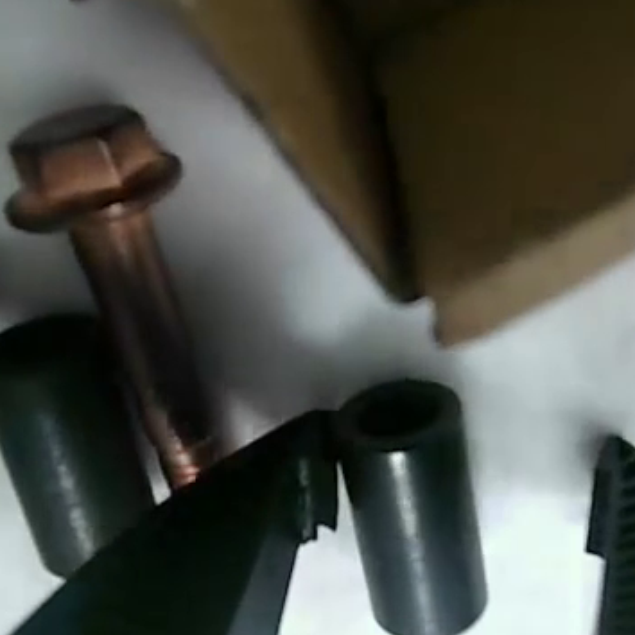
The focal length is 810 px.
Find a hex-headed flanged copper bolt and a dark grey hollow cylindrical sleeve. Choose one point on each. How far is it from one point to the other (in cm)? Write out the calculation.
Hex-headed flanged copper bolt: at (126, 280), depth ≈ 11.0 cm
Dark grey hollow cylindrical sleeve: at (413, 513), depth ≈ 12.4 cm
Offset across the image ≈ 5.3 cm
Depth offset = 12.4 − 11.0 = 1.4 cm
Distance = √(offset across the image² + depth offset²) = √(5.3² + 1.4²) = 5.5 cm
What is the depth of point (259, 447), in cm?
12.2
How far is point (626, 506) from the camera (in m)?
0.109
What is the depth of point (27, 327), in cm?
11.8
